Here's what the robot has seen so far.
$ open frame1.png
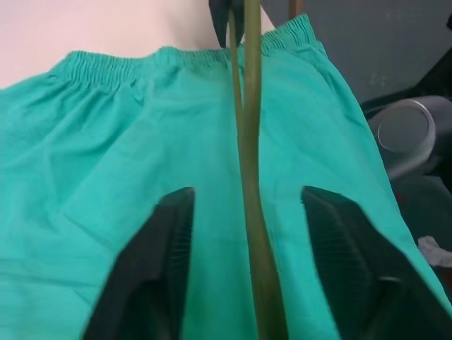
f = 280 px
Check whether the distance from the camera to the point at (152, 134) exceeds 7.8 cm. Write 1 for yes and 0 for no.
1

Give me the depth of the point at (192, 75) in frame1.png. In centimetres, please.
21.0 cm

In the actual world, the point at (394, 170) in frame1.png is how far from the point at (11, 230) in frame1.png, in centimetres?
38.4 cm

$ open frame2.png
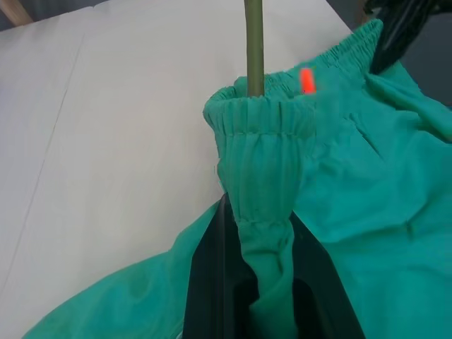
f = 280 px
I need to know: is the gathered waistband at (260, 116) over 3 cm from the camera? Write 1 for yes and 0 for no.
1

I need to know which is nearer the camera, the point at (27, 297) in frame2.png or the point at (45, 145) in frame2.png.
The point at (27, 297) in frame2.png

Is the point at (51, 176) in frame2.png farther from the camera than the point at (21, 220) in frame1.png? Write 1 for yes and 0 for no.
1

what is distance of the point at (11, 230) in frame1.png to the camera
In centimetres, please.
17.9 cm

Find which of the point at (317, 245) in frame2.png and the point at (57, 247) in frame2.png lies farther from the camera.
The point at (57, 247) in frame2.png

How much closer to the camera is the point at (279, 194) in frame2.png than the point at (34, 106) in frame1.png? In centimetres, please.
15.6 cm

